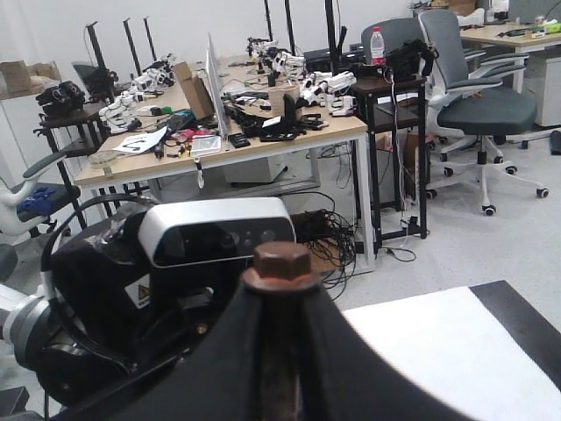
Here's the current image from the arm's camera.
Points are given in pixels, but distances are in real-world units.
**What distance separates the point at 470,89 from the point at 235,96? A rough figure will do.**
It's about 1.3 meters.

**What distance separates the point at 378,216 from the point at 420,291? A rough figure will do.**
It's about 0.5 meters.

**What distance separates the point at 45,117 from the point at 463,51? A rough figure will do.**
It's about 2.4 meters.

